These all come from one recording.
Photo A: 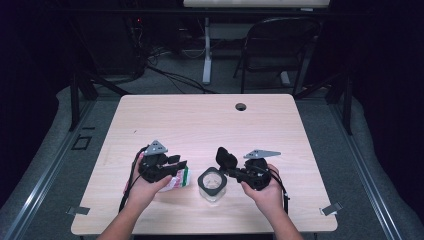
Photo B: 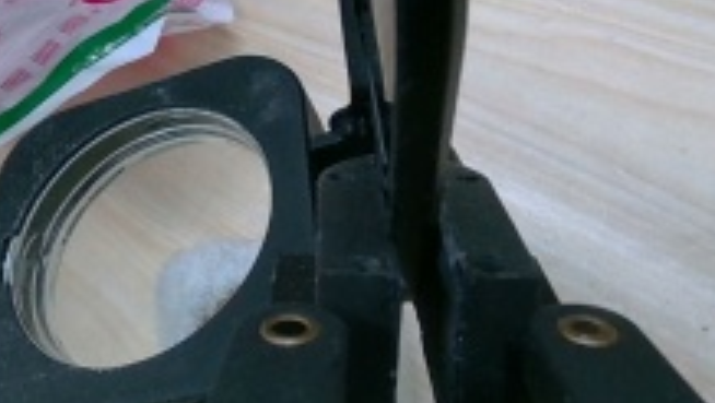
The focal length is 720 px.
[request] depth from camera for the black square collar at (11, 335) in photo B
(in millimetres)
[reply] 118 millimetres
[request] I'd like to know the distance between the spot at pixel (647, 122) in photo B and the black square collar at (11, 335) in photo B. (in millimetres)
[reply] 176 millimetres
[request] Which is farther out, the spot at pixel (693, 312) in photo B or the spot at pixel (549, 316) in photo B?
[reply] the spot at pixel (693, 312) in photo B
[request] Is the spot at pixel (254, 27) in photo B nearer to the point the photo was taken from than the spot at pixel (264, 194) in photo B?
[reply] nope
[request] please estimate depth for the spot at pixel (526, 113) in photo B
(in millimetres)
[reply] 224 millimetres
